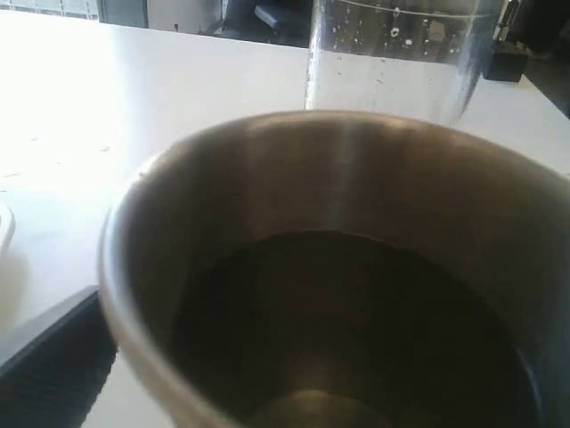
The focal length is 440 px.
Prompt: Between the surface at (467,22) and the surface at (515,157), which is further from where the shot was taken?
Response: surface at (467,22)

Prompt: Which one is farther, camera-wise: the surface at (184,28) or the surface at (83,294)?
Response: surface at (184,28)

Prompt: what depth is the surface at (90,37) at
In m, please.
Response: 0.543

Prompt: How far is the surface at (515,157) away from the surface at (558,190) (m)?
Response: 0.012

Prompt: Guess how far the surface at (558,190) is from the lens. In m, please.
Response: 0.095

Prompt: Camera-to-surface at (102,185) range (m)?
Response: 0.281

